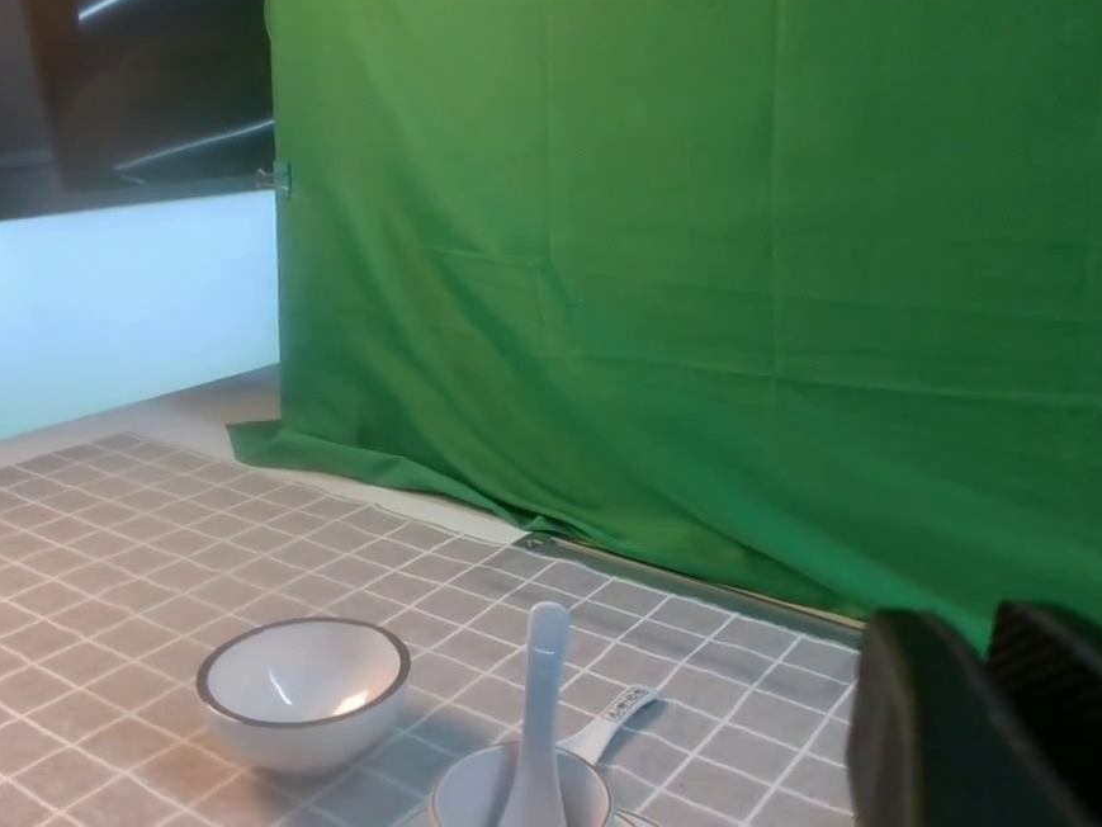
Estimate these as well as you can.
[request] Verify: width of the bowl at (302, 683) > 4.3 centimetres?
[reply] yes
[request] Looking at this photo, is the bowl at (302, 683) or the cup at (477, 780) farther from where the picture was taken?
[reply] the bowl
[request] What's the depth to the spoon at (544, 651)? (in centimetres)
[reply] 49.3 centimetres
